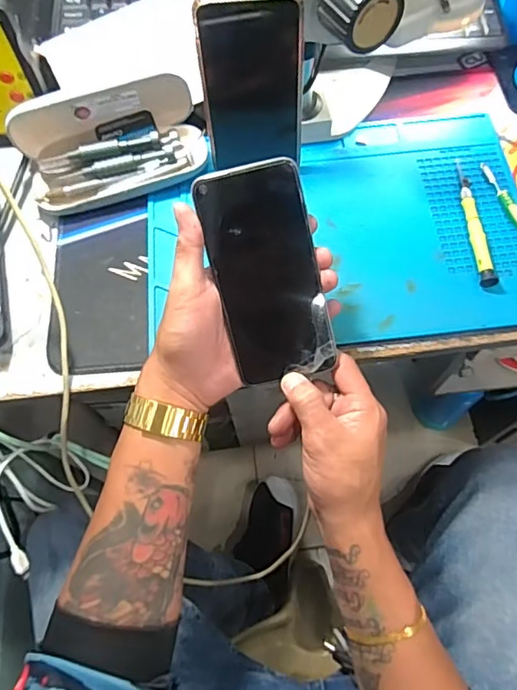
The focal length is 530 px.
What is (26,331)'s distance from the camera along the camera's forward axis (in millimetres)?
444

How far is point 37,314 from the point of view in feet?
1.475

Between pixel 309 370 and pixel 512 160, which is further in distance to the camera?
pixel 512 160

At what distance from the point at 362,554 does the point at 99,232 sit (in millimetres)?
346

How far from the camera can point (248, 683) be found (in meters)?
0.506

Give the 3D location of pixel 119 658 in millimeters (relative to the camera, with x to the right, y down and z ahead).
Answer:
(-86, 194, 340)

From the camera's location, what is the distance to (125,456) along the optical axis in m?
0.376

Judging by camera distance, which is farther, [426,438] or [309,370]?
[426,438]

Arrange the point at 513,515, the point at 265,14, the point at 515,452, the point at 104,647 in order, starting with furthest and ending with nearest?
1. the point at 515,452
2. the point at 513,515
3. the point at 265,14
4. the point at 104,647

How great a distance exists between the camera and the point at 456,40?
49.8 centimetres

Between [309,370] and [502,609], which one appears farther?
[502,609]

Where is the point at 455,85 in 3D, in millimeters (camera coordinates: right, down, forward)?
(205, -270, 530)

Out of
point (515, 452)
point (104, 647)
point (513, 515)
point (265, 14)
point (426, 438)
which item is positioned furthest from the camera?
point (426, 438)

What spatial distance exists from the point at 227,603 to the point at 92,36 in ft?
2.431

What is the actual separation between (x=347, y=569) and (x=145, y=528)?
141 millimetres

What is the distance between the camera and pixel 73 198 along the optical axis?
1.581 ft

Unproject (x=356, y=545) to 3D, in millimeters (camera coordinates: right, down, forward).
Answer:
(67, 136, 365)

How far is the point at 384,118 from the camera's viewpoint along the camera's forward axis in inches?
20.31

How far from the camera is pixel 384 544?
36.8cm

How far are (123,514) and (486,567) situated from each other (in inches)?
14.07

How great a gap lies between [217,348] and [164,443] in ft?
0.252

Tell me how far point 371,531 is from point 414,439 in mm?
804

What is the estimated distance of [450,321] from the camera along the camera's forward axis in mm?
428
